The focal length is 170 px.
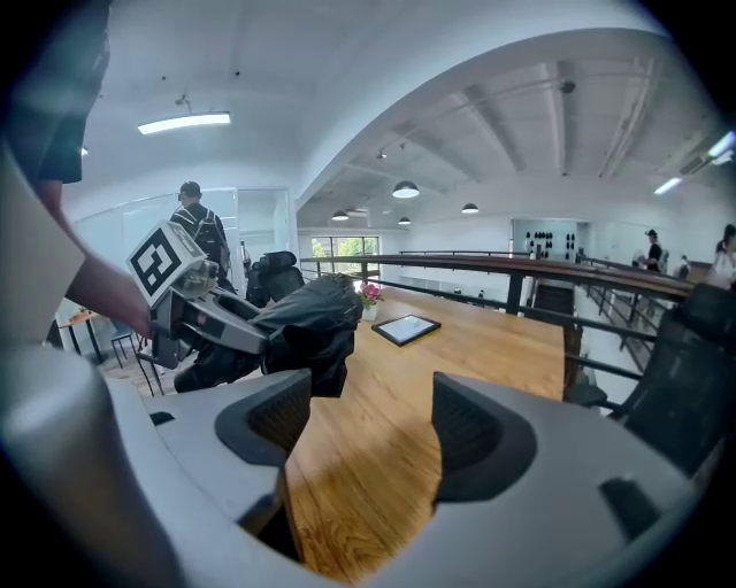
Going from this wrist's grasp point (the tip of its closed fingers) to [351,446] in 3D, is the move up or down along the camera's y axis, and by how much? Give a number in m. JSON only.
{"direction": "down", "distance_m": 0.190}

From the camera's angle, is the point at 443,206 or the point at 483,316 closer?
the point at 483,316

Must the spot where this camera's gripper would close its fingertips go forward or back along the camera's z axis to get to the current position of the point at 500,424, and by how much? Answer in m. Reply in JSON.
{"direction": "back", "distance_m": 0.066}

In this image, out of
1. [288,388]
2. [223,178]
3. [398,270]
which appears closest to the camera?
[288,388]

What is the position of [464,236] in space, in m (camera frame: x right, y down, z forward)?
(3.139, -1.830, 5.317)

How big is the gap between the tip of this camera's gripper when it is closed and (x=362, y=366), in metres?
0.34

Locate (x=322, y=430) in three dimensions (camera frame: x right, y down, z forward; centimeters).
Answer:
(-8.2, 23.8, 24.2)

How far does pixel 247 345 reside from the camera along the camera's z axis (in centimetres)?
15.9

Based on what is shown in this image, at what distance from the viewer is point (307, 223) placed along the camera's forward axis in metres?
5.02

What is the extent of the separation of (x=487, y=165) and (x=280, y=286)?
548.3cm

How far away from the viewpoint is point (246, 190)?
2.34 m

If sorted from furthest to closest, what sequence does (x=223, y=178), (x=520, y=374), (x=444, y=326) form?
(x=223, y=178) → (x=444, y=326) → (x=520, y=374)

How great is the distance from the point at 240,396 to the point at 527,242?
6634 millimetres

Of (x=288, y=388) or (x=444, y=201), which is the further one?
(x=444, y=201)

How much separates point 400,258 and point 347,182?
449.6 cm

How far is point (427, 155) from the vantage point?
3398 mm

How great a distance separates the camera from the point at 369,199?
5420 mm

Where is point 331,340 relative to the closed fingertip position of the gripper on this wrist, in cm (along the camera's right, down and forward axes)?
(-3.7, 0.3, 8.0)

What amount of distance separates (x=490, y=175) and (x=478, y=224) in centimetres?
156.3

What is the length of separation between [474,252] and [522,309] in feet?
17.84

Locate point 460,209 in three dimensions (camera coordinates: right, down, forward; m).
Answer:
(2.930, -2.640, 5.019)

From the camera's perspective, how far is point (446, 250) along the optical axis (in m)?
5.90

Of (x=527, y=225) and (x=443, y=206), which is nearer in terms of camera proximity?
(x=527, y=225)

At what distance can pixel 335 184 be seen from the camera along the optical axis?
14.739 ft

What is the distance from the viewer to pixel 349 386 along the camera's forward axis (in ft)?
1.14

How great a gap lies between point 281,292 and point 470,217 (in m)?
5.86

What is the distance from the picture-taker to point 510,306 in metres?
0.70
